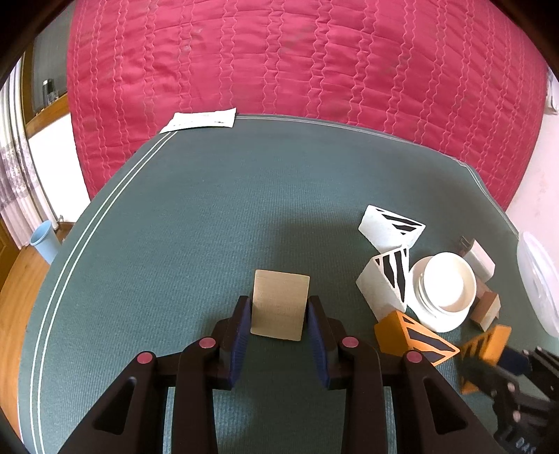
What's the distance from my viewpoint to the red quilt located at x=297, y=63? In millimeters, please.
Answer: It's roughly 341 millimeters from the lens.
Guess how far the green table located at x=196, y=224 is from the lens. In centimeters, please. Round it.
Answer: Approximately 18 centimeters.
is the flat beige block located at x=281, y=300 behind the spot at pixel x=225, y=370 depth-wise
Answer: Yes
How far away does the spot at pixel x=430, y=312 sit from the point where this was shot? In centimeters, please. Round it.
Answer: Its depth is about 12 centimeters.
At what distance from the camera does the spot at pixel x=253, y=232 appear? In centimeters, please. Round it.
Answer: Looks like 18 centimeters.
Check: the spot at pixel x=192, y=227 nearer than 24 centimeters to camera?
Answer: Yes
